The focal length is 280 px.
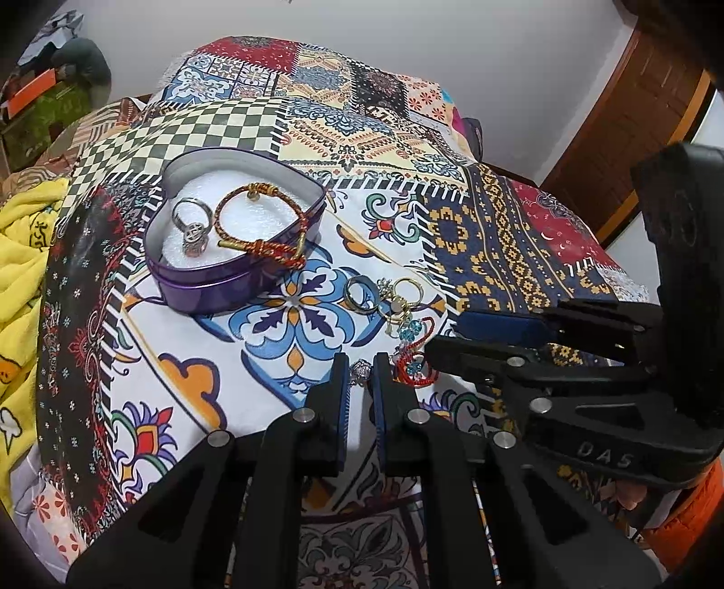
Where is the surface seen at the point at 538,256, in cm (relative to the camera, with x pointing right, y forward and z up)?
(17.5, 23.8, 3.6)

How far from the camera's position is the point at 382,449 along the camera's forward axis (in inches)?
2.90

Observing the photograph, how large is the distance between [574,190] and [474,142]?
91.1 centimetres

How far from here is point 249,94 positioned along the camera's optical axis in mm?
407

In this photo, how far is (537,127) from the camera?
141.7cm

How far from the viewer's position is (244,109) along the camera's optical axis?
197mm

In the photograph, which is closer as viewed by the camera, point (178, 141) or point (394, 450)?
point (394, 450)

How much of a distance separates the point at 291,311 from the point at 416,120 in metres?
0.623

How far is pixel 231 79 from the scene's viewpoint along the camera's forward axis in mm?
383

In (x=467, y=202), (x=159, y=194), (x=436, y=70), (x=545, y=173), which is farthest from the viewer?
(x=545, y=173)

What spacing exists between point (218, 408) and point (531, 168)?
7.881 ft

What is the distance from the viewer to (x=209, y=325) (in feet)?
0.377

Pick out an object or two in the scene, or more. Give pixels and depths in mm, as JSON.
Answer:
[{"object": "purple heart tin", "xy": [213, 281], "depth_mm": 105}]

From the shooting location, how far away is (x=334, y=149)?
206mm

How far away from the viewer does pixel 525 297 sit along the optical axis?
214 mm

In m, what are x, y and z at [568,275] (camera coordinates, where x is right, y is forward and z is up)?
(0.198, 0.216, 0.016)

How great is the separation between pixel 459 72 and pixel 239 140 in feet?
5.106

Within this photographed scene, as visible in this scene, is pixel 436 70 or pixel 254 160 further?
pixel 436 70
